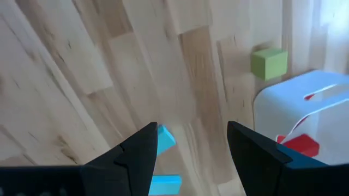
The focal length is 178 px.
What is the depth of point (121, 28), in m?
0.190
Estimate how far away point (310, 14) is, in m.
0.238
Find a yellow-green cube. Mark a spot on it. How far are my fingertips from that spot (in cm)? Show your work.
Where the fingertips would meet: pixel (195, 128), depth ≈ 10.9 cm
Yellow-green cube: pixel (268, 63), depth ≈ 21.6 cm
Forward = object depth - fingertip depth = 21.6 - 10.9 = 10.7 cm
Right of the fingertips ≈ 10.0 cm
Down from the fingertips ≈ -6.2 cm
Total distance = √(forward² + right² + down²) = √(10.7² + 10.0² + (-6.2)²) = 15.9 cm
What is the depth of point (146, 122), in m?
0.253
